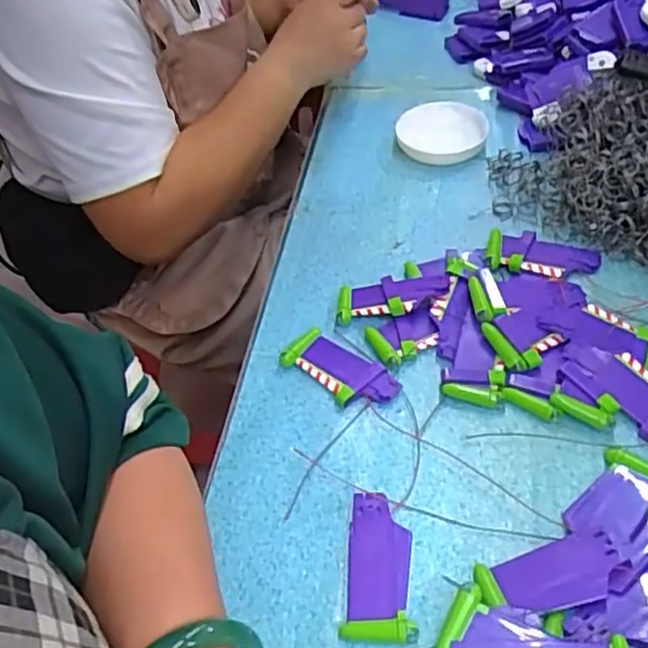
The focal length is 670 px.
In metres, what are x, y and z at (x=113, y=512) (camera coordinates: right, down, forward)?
(-0.111, 0.099, 0.359)

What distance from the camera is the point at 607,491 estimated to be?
417 mm

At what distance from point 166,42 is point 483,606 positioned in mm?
556

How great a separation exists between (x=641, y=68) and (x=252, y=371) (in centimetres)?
39.9

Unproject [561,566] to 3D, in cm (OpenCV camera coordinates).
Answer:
(13.6, 13.9, 38.7)

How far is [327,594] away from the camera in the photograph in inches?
15.91

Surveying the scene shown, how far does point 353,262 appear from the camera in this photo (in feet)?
1.906

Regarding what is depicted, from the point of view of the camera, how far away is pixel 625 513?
0.404m

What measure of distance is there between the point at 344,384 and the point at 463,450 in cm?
9.5

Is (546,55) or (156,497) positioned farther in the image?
(546,55)

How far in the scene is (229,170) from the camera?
60.5 cm

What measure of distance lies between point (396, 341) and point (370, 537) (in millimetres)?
155

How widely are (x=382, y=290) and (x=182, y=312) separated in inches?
13.26

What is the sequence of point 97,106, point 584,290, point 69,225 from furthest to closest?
1. point 69,225
2. point 97,106
3. point 584,290

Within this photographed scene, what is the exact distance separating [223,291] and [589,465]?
481 millimetres

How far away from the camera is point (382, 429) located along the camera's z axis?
0.470 metres

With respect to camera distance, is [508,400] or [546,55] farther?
[546,55]

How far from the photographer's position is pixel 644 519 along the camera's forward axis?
1.313 ft

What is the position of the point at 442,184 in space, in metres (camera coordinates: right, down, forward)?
(0.116, -0.136, 0.645)

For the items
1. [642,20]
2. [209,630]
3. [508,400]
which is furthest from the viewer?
[642,20]

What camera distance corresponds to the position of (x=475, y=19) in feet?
2.706

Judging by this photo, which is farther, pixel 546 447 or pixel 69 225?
pixel 69 225

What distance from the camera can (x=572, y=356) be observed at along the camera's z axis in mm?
476
